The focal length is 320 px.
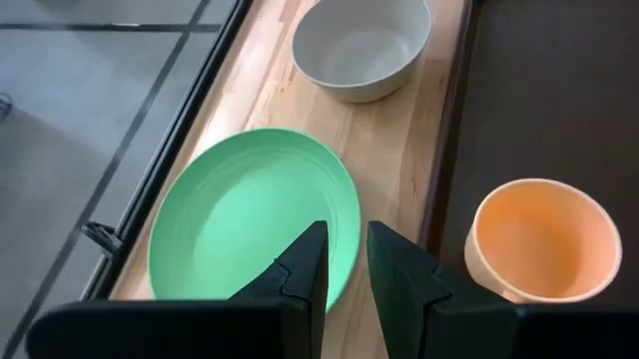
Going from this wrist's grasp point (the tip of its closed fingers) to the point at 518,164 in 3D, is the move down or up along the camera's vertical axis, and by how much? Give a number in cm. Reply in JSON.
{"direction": "up", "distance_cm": 3.8}

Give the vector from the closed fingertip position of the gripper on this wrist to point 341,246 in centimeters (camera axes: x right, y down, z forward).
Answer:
(1.1, 4.7, 22.1)

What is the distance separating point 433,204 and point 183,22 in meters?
2.443

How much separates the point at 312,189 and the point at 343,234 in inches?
3.10

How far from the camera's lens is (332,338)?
12.54 inches

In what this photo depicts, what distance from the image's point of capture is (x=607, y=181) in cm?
30.4

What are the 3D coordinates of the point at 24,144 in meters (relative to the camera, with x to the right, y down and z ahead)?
(-2.022, -0.258, 2.172)

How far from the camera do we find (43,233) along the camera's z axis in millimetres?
1785

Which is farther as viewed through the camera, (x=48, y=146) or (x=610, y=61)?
(x=48, y=146)

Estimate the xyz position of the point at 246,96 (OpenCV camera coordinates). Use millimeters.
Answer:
(-114, -129, 486)

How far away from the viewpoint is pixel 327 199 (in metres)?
0.373

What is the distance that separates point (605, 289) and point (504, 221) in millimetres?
95

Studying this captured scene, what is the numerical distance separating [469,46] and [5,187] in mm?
2752

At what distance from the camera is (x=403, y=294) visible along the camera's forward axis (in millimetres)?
77

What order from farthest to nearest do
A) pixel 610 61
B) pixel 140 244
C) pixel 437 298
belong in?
pixel 140 244, pixel 610 61, pixel 437 298

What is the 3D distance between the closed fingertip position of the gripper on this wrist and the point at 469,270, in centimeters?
21.6

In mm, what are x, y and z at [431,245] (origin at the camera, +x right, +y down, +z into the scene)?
(109, 63, 318)

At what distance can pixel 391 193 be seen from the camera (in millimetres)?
361

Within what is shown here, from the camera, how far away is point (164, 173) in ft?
1.519

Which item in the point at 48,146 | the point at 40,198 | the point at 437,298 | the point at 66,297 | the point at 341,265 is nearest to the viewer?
the point at 437,298

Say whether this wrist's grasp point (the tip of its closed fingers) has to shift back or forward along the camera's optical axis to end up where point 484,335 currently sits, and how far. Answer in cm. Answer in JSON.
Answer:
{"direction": "back", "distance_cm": 6.3}

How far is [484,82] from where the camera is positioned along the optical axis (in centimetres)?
38.2

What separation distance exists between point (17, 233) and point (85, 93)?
991mm

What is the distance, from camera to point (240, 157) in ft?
1.362

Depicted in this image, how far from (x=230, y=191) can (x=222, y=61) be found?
24.6 centimetres

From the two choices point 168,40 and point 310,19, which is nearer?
point 310,19

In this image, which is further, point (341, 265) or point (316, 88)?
point (316, 88)
